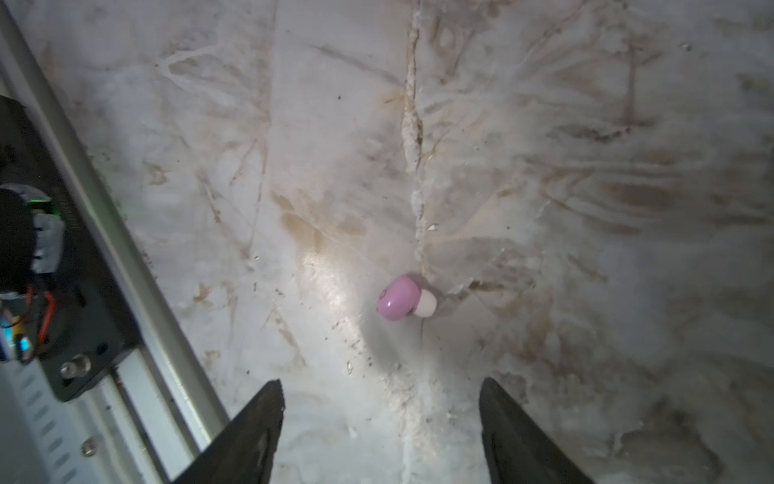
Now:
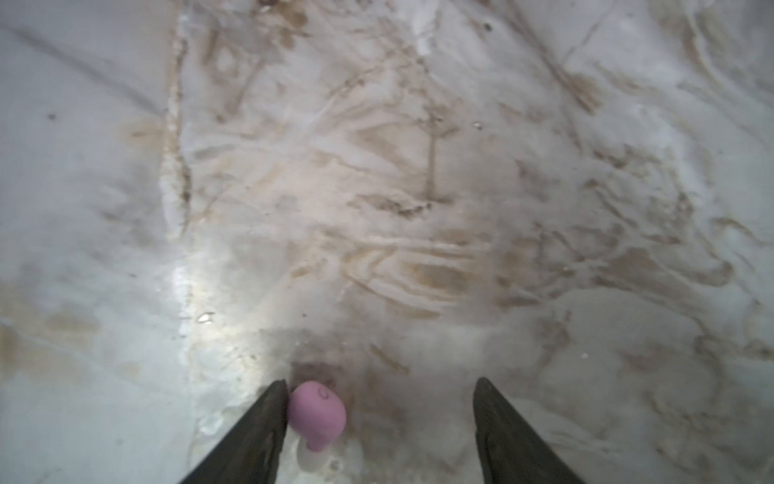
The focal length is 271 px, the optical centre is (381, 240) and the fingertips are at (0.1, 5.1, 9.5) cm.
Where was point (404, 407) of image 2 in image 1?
[601, 311]
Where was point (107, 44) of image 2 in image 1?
[368, 42]
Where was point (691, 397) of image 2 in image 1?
out of view
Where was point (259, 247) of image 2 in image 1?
[472, 175]
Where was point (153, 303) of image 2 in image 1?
[398, 216]
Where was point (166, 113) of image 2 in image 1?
[406, 83]
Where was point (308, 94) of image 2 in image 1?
[510, 49]
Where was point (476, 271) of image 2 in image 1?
[684, 189]
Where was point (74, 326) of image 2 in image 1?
[351, 231]
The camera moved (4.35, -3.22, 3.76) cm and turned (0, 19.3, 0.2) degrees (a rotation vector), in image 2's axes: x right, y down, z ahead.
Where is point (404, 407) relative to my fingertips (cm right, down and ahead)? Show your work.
Same point in image 1: (601, 311)
Lens distortion: small
With the camera's turn undone = (601, 311) rotated by (0, -19.3, -0.2) degrees = (479, 298)
Disparity in y = 298 - 407 = -109 px
Pixels from centre = 298 - 240 = 58 px
Depth = (focal length * move down - pixels from centre * move ahead) / disparity = (271 * (-3.22) - 58 * 3.76) / (-109) = (-872.62 - 218.08) / (-109) = -1090.7 / (-109) = 10.0 cm
Right of the camera: about 0.8 cm
Down from the camera: about 5.8 cm
Offset = (right, down, depth) - fingertips = (0.8, 5.8, 10.0) - (0.1, 5.1, 9.5) = (0.7, 0.7, 0.5) cm
If I closed now, would that point be between the fingertips? yes
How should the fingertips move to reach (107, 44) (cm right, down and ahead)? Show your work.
Same point in image 1: (368, 42)
Lens distortion: small
With the camera's turn undone = (368, 42) rotated by (0, -19.3, -0.2) degrees = (270, 27)
Disparity in x = 270 - 107 = 163 px
Pixels from centre = 270 - 381 = -111 px
Depth = (focal length * move right - pixels from centre * move ahead) / disparity = (271 * 4.35 - (-111) * 3.76) / 163 = (1178.85 - (-417.36)) / 163 = 1596.21 / 163 = 9.8 cm
Right of the camera: about -10.0 cm
Down from the camera: about -6.7 cm
Offset = (right, down, depth) - fingertips = (-10.0, -6.7, 9.8) - (0.1, 5.1, 9.5) = (-10.1, -11.8, 0.3) cm
If I closed now, would that point be between the fingertips? no
